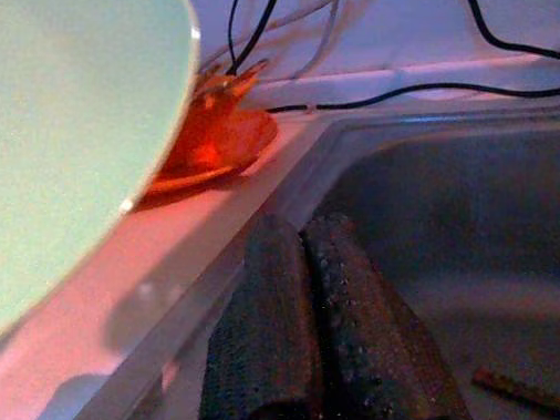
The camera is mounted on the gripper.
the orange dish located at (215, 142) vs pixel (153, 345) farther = orange dish located at (215, 142)
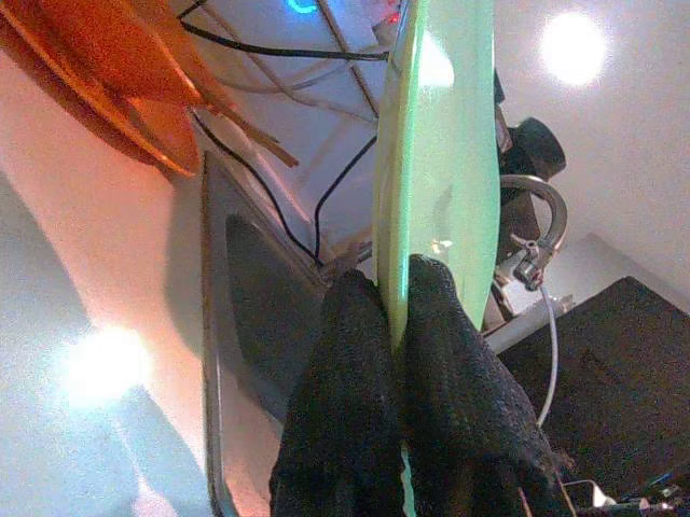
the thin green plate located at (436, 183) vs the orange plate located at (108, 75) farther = orange plate
